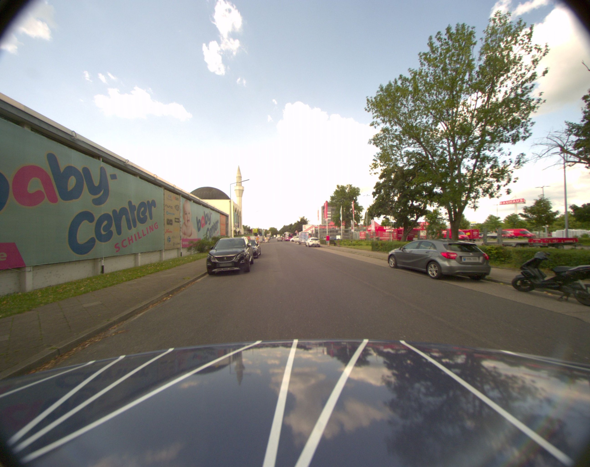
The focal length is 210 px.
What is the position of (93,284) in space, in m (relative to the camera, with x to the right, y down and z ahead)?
(-7.73, 1.84, 7.90)

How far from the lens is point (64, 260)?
1053 cm

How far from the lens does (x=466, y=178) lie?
58.7 feet

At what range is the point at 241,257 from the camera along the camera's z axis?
9054mm

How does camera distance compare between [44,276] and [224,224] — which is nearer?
[44,276]

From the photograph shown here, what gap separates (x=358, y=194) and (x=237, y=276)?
76.8 metres

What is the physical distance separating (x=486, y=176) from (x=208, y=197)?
58583 millimetres

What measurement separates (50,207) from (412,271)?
16.9 metres

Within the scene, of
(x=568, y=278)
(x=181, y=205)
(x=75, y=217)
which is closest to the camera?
(x=568, y=278)

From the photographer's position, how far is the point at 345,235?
74.3 meters

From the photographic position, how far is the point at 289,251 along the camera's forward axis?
22141 mm

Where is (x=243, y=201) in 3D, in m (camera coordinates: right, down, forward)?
(-19.42, -12.44, 76.27)

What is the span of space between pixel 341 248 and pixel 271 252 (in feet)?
31.1

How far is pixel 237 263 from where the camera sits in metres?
8.66

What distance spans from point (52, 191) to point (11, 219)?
2.17 meters

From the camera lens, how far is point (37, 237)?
9.34 meters

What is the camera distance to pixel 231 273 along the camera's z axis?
1007 cm

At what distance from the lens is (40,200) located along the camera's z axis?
373 inches

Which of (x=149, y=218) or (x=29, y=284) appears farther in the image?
(x=149, y=218)

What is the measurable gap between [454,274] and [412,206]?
2626 cm

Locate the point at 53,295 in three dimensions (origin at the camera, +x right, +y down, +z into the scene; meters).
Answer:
(-7.54, 1.85, 6.43)

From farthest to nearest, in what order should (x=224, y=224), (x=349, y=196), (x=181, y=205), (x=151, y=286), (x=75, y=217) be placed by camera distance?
(x=349, y=196), (x=224, y=224), (x=181, y=205), (x=75, y=217), (x=151, y=286)

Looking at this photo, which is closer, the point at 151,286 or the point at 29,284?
the point at 151,286
